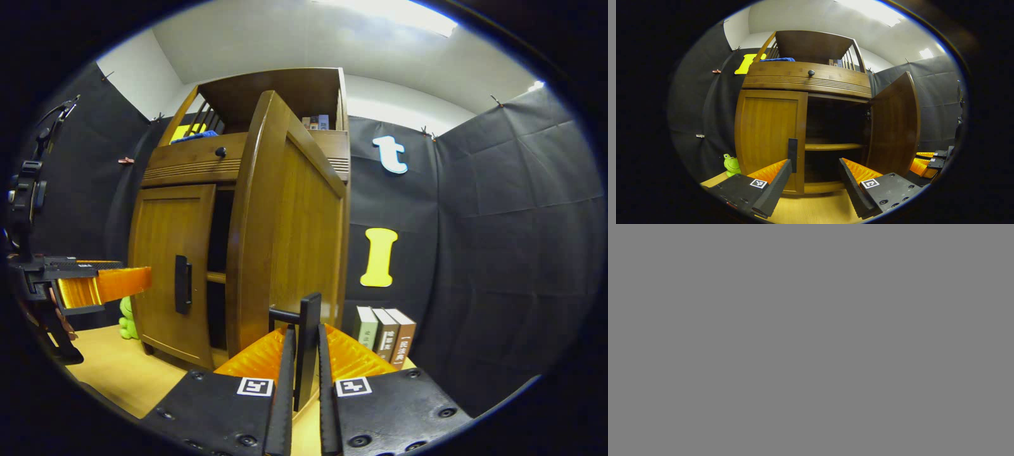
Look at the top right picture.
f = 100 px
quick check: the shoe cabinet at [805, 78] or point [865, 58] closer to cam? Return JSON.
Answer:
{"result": "shoe cabinet at [805, 78]"}
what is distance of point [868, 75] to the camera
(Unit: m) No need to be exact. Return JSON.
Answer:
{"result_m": 0.41}
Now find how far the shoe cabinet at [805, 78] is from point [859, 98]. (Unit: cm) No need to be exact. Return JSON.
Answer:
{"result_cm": 25}
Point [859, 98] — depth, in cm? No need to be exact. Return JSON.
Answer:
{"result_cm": 39}
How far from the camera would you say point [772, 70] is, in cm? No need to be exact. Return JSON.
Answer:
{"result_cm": 35}
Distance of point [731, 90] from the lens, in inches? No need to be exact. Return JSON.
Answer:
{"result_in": 25}
